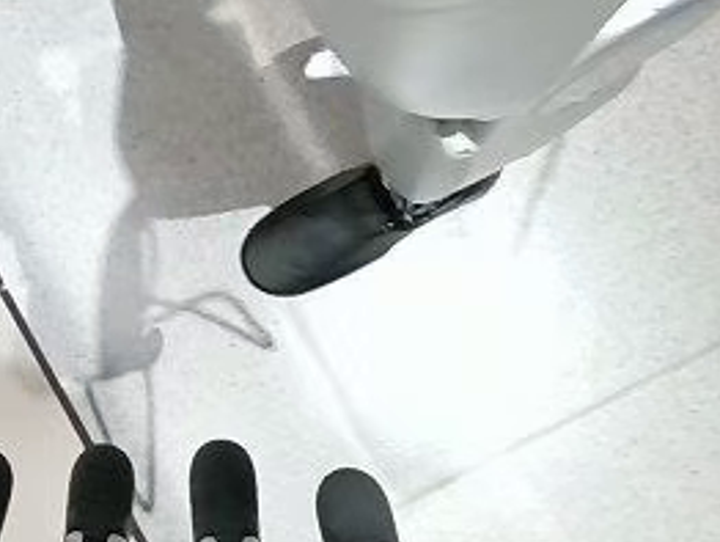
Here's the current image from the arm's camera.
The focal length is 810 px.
What's the camera depth reading for the spot at pixel [248, 6]?

approx. 0.583 m

What's the camera depth reading for the spot at pixel [169, 287]?

approx. 0.563 m

What's the camera depth reading for the spot at pixel [331, 359]?

approx. 0.575 m

What's the camera depth reading for the spot at pixel [485, 331]?

approx. 0.589 m

